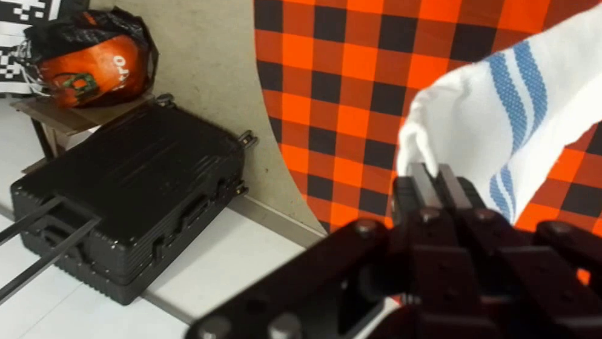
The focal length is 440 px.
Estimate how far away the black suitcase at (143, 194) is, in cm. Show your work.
True size: about 47.2 cm
Edges: (88, 137), (190, 242)
Size in pixels = sqrt((190 - 88)^2 + (242 - 137)^2) = 146 px
Distance = focal length * true size / size in pixels = 440 * 47.2 / 146 = 142.2 cm
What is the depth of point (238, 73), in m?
1.561
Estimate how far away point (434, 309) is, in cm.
8.5
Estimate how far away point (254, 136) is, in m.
1.662
